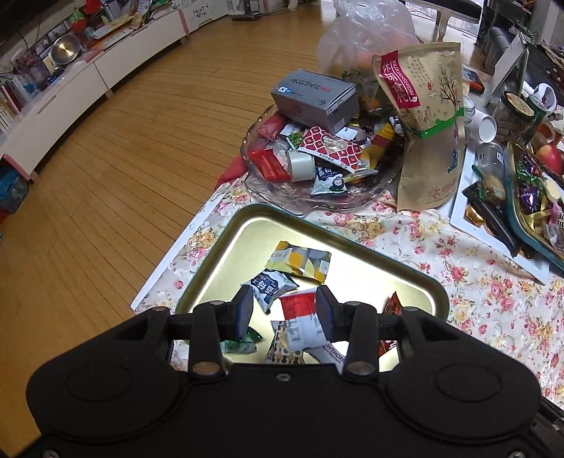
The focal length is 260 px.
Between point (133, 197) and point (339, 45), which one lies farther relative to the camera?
point (133, 197)

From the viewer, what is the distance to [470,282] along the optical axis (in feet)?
0.986

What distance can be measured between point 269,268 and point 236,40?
5.580ft

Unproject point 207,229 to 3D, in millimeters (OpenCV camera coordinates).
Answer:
(-109, -1, 362)

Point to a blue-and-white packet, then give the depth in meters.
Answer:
(269, 287), 0.303 meters

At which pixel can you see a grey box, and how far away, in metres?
[313, 95], 0.350 metres

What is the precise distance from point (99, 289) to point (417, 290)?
84.8 cm

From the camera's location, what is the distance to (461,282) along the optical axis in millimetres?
303

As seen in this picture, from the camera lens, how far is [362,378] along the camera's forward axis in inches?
2.22

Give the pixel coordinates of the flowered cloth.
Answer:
(469,282)

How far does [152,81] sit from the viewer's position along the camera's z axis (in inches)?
48.54

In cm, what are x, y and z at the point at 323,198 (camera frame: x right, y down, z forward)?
(5.3, -4.3, 35.8)

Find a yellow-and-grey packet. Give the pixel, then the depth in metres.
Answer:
(299, 261), 0.312 metres

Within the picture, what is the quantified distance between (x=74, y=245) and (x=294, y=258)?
35.84 inches

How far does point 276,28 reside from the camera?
1440 millimetres

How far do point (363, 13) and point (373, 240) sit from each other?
30.8 cm

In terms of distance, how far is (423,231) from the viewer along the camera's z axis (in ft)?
1.061

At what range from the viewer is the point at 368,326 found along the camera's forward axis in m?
0.082

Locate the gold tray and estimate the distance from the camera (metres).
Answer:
(225, 246), 0.350 metres

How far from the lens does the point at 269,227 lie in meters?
0.362

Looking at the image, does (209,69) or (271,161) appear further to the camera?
(209,69)

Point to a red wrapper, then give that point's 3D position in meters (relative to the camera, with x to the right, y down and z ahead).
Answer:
(392, 304), at (0.123, 0.086, 0.276)

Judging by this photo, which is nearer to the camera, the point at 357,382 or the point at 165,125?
the point at 357,382
